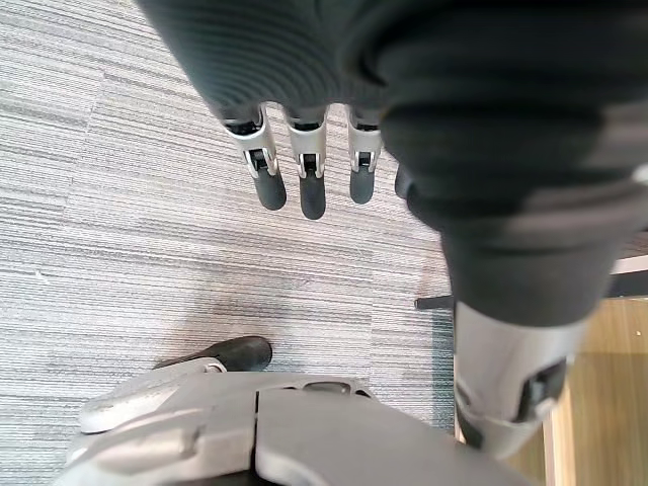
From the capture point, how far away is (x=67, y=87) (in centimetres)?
51.4

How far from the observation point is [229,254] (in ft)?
1.792

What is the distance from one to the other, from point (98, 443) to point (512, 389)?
116 millimetres

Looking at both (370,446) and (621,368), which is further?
(621,368)

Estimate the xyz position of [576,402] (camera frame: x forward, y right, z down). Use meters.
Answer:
(0.370, 0.298, 0.183)

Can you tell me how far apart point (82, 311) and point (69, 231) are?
127 millimetres

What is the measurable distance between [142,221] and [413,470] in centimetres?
56.6

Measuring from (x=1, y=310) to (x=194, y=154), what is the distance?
36.7 cm

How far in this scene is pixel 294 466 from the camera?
0.070 metres

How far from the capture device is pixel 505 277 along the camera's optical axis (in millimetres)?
63

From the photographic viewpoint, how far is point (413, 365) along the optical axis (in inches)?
24.31

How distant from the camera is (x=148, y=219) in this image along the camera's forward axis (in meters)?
0.515

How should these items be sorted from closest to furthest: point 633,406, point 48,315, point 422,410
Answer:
1. point 633,406
2. point 48,315
3. point 422,410

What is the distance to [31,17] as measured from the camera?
0.516 meters

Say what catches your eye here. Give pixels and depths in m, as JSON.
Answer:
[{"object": "grey carpet floor", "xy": [122, 151], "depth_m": 0.522}]

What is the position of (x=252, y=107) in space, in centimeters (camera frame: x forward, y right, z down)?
(9.8, -2.6, -4.6)

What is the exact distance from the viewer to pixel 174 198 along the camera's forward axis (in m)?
0.534

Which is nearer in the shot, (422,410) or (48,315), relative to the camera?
(48,315)
